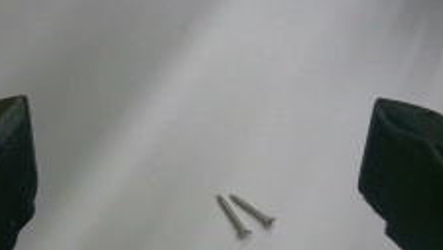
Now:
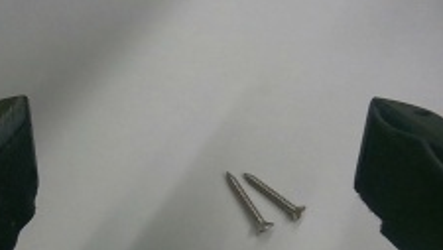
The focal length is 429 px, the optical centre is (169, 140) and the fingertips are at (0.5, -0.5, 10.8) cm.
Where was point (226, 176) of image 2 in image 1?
[217, 197]
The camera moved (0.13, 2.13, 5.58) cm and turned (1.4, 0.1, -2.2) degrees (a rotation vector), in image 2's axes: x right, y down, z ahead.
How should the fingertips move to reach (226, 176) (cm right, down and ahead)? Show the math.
Match in image 1: (217, 197)
Lens distortion: small
With the camera's turn undone = (217, 197) rotated by (-1.4, -0.1, 2.2) degrees = (214, 209)
Parallax in y = 209 − 176 = 33 px
Pixels from centre = 209 − 140 = 69 px
Depth = (focal length × move down − pixels from centre × move ahead) / parallax = (429 × 2.13 − 69 × 5.58) / 33 = (913.77 − 385.02) / 33 = 528.75 / 33 = 16.0 cm
Right of the camera = (x − centre x) × depth / focal length = (226 − 169) × 16.0 / 429 = 2.1 cm
Down from the camera = (y − centre y) × depth / focal length = (176 − 140) × 16.0 / 429 = 1.3 cm
Offset = (right, down, depth) − fingertips = (2.1, 1.3, 16.0) − (0.5, -0.5, 10.8) = (1.6, 1.8, 5.2) cm
If I closed now, would that point be between the fingertips? no
